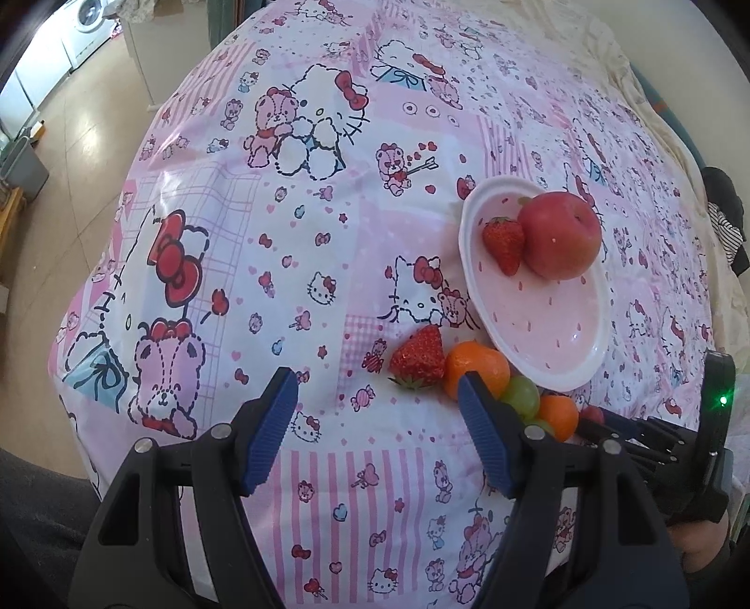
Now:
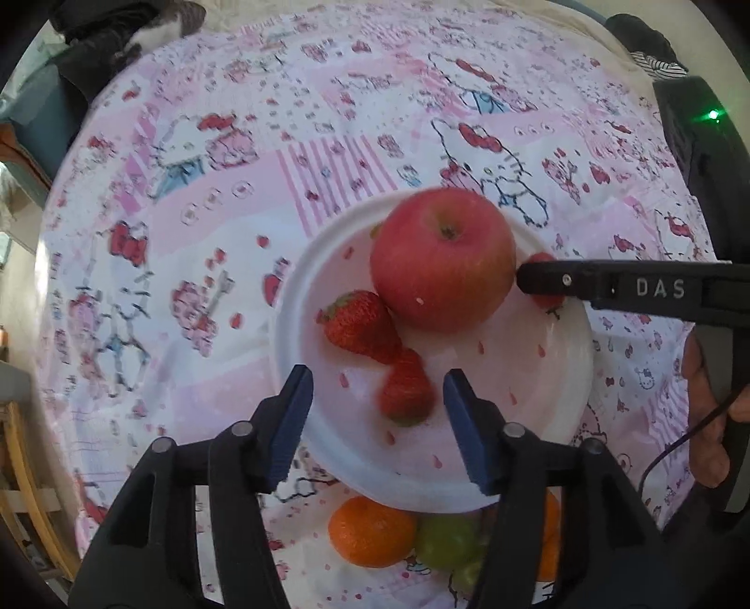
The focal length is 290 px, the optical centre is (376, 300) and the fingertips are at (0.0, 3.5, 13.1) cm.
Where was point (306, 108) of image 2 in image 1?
[494, 101]
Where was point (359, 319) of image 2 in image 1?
[517, 231]
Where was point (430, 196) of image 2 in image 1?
[571, 196]
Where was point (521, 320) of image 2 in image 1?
[574, 301]
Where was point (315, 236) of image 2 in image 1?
[491, 178]
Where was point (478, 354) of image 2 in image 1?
[548, 304]
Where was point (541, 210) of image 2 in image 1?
[603, 253]
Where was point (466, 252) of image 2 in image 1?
[585, 230]
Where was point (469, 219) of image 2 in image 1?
[588, 218]
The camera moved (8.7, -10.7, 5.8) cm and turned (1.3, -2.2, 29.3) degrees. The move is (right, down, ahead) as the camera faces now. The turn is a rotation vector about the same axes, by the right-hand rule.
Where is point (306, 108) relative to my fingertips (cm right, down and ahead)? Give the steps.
In image 1: (494, 101)
Lens distortion: too large to triangulate
Estimated depth ≈ 23.1 cm
Right of the camera ≈ -6.8 cm
Down from the camera ≈ -18.6 cm
From the fingertips = (right, down, depth) − fingertips = (-6.8, -18.6, 23.1) − (0.0, 3.5, 13.1) = (-6.8, -22.1, 10.0) cm
Between the fingers? no
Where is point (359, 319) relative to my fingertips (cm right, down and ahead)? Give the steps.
In image 1: (517, 231)
Lens distortion: too large to triangulate
Estimated depth ≈ 14.8 cm
Right of the camera = (x − centre x) × depth ÷ focal length = (359 − 376) × 14.8 ÷ 290 = -0.9 cm
Down from the camera = (y − centre y) × depth ÷ focal length = (319 − 300) × 14.8 ÷ 290 = 1.0 cm
From the fingertips = (right, down, depth) − fingertips = (-0.9, 1.0, 14.8) − (0.0, 3.5, 13.1) = (-0.9, -2.5, 1.7) cm
Between the fingers? no
